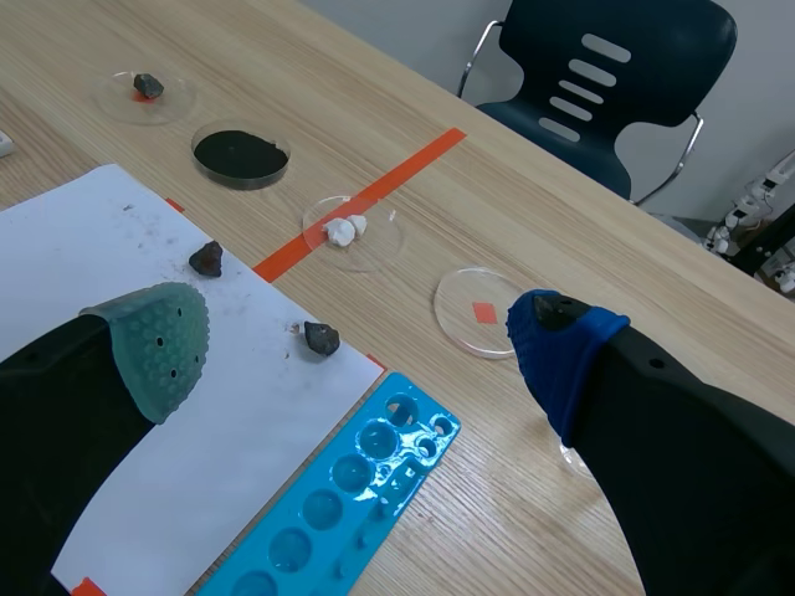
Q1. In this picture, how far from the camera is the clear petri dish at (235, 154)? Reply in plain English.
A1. Maybe 45.8 centimeters.

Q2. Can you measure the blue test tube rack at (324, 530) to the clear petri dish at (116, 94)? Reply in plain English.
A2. My estimate is 46.7 centimeters.

